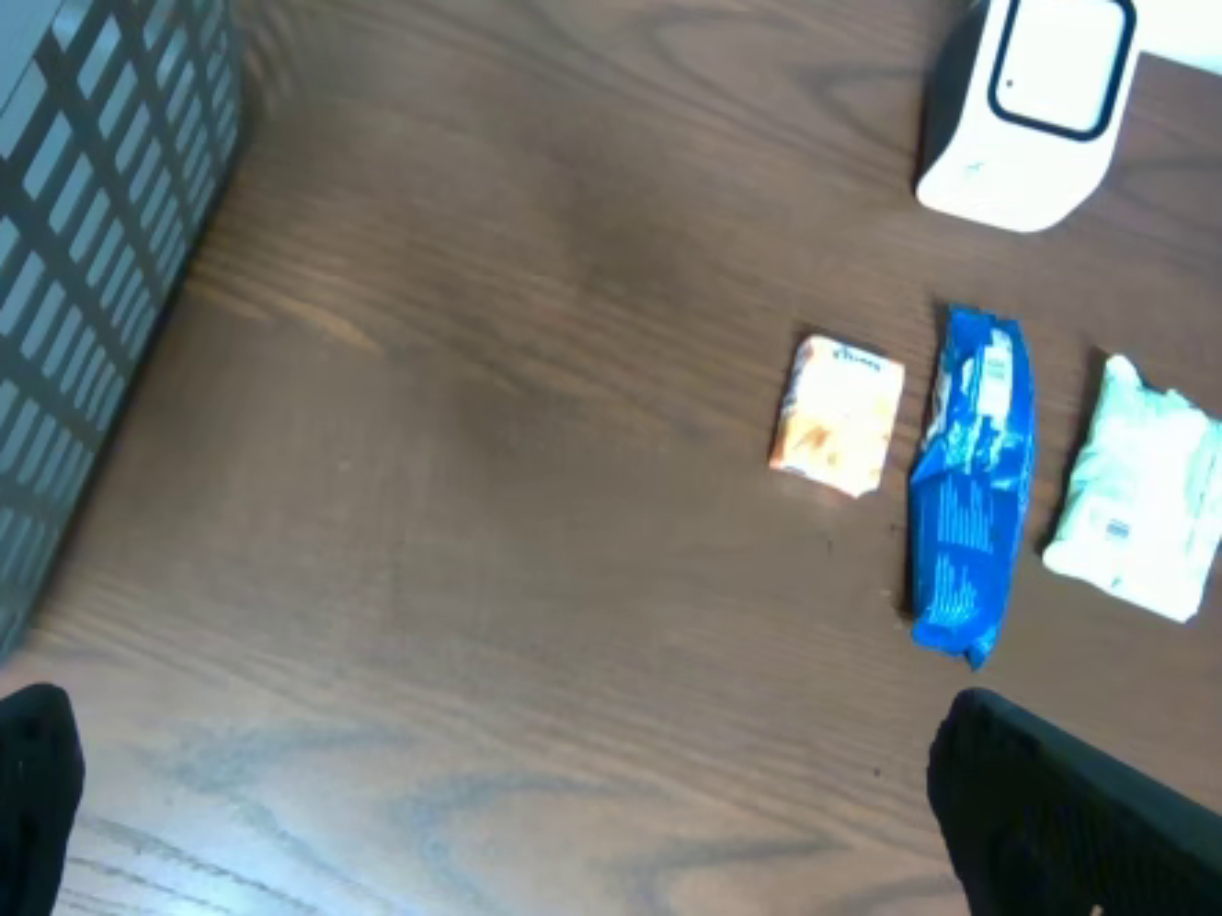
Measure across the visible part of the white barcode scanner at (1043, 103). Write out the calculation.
Actual size ≈ 10.9 cm
Edge pixels: (929, 75), (1119, 122)
Apparent size = √((1119 − 929)² + (122 − 75)²) = 196 px
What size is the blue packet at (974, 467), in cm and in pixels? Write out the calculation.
Actual size ≈ 18.4 cm
Edge pixels: (936, 646), (1006, 320)
Apparent size = √((1006 − 936)² + (646 − 320)²) = 333 px
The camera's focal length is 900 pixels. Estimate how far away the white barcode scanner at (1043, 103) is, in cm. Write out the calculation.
Distance = focal length × actual size ÷ apparent size = 900 × 10.9 ÷ 196 = 50.1 cm
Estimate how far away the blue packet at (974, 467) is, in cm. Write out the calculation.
Distance = focal length × actual size ÷ apparent size = 900 × 18.4 ÷ 333 = 49.7 cm
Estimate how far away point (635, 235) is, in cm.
51.5
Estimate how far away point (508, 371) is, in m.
0.49
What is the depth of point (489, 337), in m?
0.49
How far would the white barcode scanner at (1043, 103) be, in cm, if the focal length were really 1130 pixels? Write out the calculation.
Distance = focal length × actual size ÷ apparent size = 1130 × 10.9 ÷ 196 = 62.8 cm
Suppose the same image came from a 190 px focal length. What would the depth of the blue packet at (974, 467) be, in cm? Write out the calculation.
Distance = focal length × actual size ÷ apparent size = 190 × 18.4 ÷ 333 = 10.5 cm
